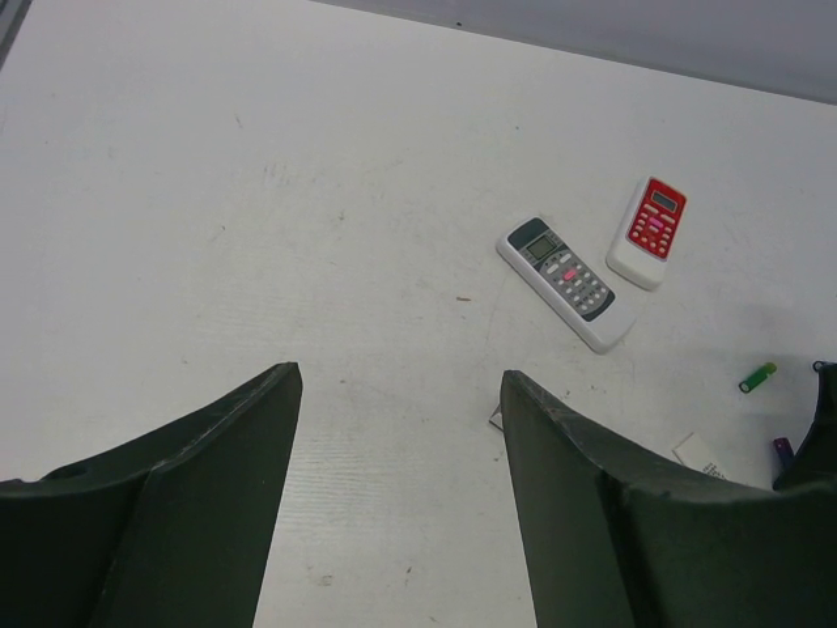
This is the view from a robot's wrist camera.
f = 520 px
If a box is put right beside the green battery @ column 768, row 366 on its left-hand side in the picture, is it horizontally closer to the white remote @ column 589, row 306 than the green battery @ column 768, row 366 is?
yes

Assuming the lens faces north, is the green battery @ column 768, row 366 west or east of the white remote?
east

